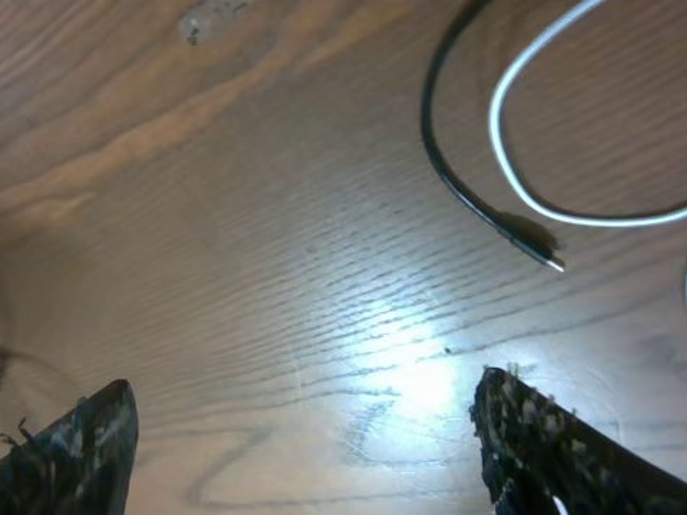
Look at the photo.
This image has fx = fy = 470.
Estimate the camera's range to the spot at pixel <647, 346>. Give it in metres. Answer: 0.230 m
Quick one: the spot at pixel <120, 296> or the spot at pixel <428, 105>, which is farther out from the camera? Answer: the spot at pixel <120, 296>
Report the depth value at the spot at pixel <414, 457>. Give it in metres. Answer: 0.280 m
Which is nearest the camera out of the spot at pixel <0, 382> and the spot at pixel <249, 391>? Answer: the spot at pixel <249, 391>
